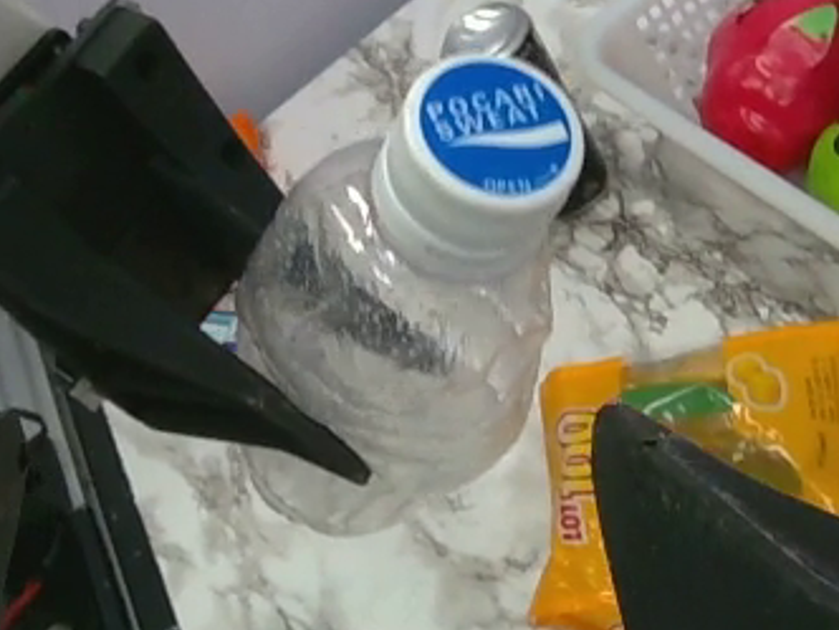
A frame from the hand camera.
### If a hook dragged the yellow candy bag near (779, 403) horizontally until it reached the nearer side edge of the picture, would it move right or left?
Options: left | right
right

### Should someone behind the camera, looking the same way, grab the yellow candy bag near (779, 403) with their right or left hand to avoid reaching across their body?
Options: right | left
right

